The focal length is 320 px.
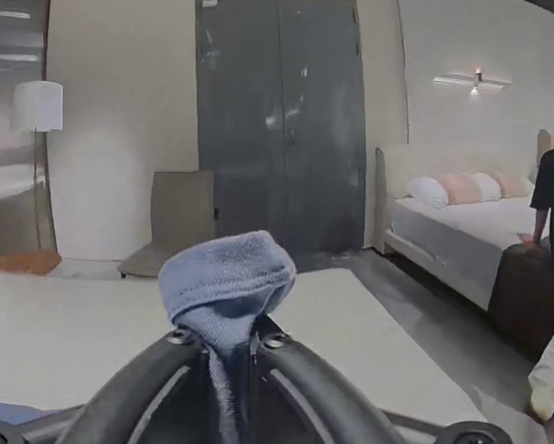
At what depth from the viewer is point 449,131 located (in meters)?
2.81

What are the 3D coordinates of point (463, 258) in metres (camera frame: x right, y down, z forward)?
(1.085, 0.237, 1.711)

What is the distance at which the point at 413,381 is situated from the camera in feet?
2.02

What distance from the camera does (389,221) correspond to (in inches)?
105.73

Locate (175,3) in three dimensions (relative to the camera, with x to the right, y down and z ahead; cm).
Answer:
(-81.5, -179.8, 218.4)

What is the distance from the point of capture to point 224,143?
254.0cm

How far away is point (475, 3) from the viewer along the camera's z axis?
2558 millimetres

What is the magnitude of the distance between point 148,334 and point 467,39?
11.960 feet

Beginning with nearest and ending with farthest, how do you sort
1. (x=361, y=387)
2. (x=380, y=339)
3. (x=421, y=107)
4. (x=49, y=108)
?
(x=361, y=387), (x=380, y=339), (x=49, y=108), (x=421, y=107)

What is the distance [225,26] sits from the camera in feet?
7.56

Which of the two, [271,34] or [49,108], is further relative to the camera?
[271,34]

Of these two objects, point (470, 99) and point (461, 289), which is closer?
point (461, 289)

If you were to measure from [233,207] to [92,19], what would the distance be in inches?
81.62

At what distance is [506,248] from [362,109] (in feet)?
5.70

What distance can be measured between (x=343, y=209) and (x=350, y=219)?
0.378 feet

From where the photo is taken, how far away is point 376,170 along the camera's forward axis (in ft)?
9.12

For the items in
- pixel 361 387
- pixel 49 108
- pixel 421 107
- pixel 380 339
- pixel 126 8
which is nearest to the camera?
pixel 361 387

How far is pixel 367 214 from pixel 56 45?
3186 mm

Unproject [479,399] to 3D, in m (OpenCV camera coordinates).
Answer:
(0.834, 0.743, 1.057)

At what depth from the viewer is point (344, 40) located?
8.154ft

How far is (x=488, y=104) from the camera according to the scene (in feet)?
9.25

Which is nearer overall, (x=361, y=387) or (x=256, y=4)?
(x=361, y=387)

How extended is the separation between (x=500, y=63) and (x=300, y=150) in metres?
2.52
